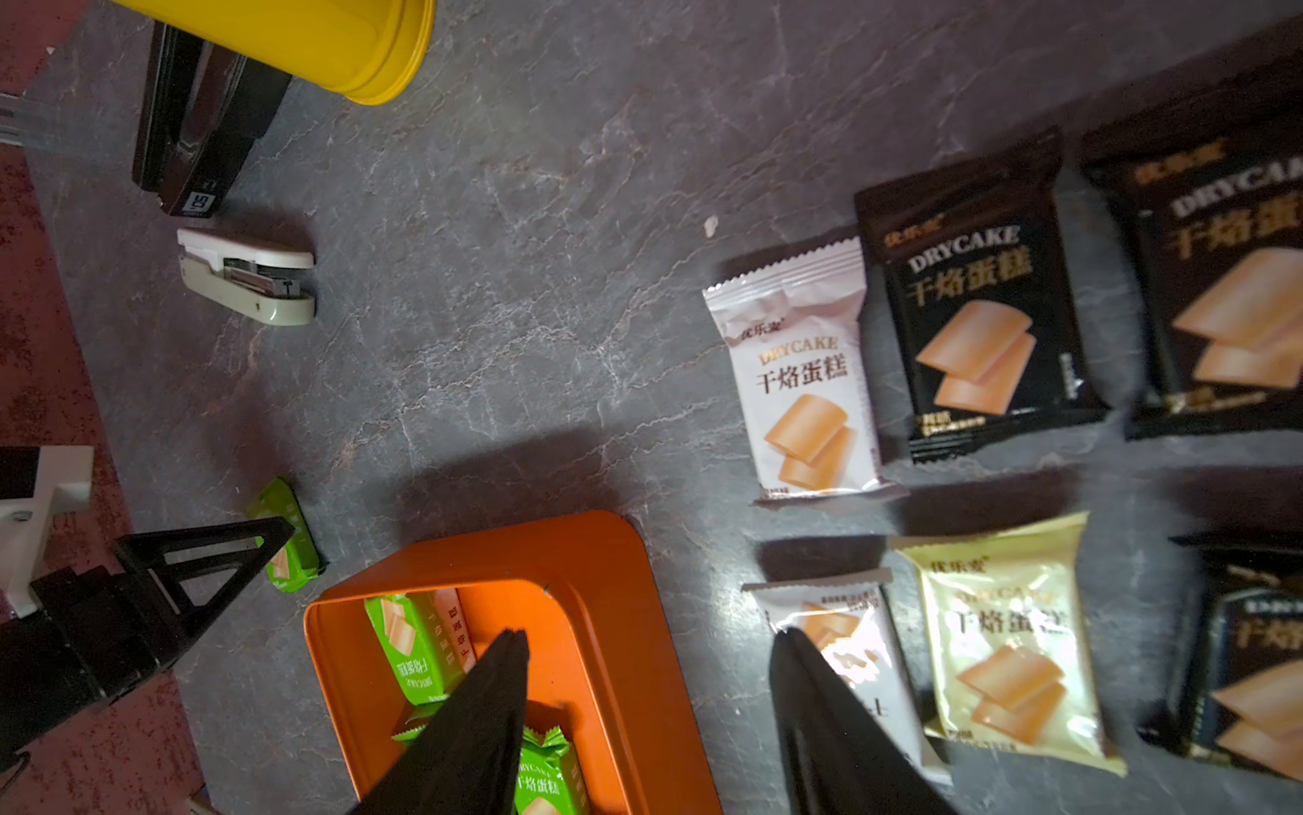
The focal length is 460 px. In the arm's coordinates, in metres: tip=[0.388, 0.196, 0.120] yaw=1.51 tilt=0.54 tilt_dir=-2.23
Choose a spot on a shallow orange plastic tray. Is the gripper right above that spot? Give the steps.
Shallow orange plastic tray: at (554, 578)
Going straight down, the gripper lands at: (759, 492)
Offset right in the picture ≈ -0.065 m
Offset up in the picture ≈ -0.027 m
Picture right, in the arm's axes = (cos(yaw), sin(yaw)) = (cos(1.51), sin(1.51)) = (0.061, 0.998)
Picture up, in the arm's axes = (-sin(yaw), cos(yaw)) = (-0.998, 0.061)
Move = offset right × picture right + offset up × picture up = -0.065 × (0.061, 0.998) + (-0.027) × (-0.998, 0.061) = (0.023, -0.067) m
Target = tip + move = (0.388, 0.196) + (0.023, -0.067) = (0.411, 0.129) m
Distance to move = √(0.023² + (-0.067)²) = 0.071 m
Lined up (within 0.02 m)? 0.071 ≥ 0.02, so no
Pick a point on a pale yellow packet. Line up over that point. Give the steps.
Pale yellow packet: at (997, 584)
Going straight down, the gripper lands at: (759, 492)
Offset right in the picture ≈ 0.080 m
Offset up in the picture ≈ -0.014 m
Picture right, in the arm's axes = (cos(yaw), sin(yaw)) = (cos(1.51), sin(1.51)) = (0.061, 0.998)
Picture up, in the arm's axes = (-sin(yaw), cos(yaw)) = (-0.998, 0.061)
Move = offset right × picture right + offset up × picture up = 0.080 × (0.061, 0.998) + (-0.014) × (-0.998, 0.061) = (0.019, 0.079) m
Target = tip + move = (0.388, 0.196) + (0.019, 0.079) = (0.407, 0.275) m
Distance to move = √(0.019² + 0.079²) = 0.081 m
Already lined up (within 0.02 m)? 0.081 ≥ 0.02, so no
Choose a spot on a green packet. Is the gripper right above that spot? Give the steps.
Green packet: at (404, 618)
Going straight down, the gripper lands at: (759, 492)
Offset right in the picture ≈ -0.185 m
Offset up in the picture ≈ -0.090 m
Picture right, in the arm's axes = (cos(yaw), sin(yaw)) = (cos(1.51), sin(1.51)) = (0.061, 0.998)
Picture up, in the arm's axes = (-sin(yaw), cos(yaw)) = (-0.998, 0.061)
Move = offset right × picture right + offset up × picture up = -0.185 × (0.061, 0.998) + (-0.090) × (-0.998, 0.061) = (0.079, -0.190) m
Target = tip + move = (0.388, 0.196) + (0.079, -0.190) = (0.467, 0.006) m
Distance to move = √(0.079² + (-0.190)²) = 0.206 m
Lined up (within 0.02 m)? 0.206 ≥ 0.02, so no
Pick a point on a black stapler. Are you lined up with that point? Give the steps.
Black stapler: at (214, 94)
Going straight down, the gripper lands at: (759, 492)
Offset right in the picture ≈ -0.311 m
Offset up in the picture ≈ 0.180 m
Picture right, in the arm's axes = (cos(yaw), sin(yaw)) = (cos(1.51), sin(1.51)) = (0.061, 0.998)
Picture up, in the arm's axes = (-sin(yaw), cos(yaw)) = (-0.998, 0.061)
Move = offset right × picture right + offset up × picture up = -0.311 × (0.061, 0.998) + 0.180 × (-0.998, 0.061) = (-0.199, -0.299) m
Target = tip + move = (0.388, 0.196) + (-0.199, -0.299) = (0.189, -0.103) m
Distance to move = √((-0.199)² + (-0.299)²) = 0.359 m
Lined up (within 0.02 m)? 0.359 ≥ 0.02, so no
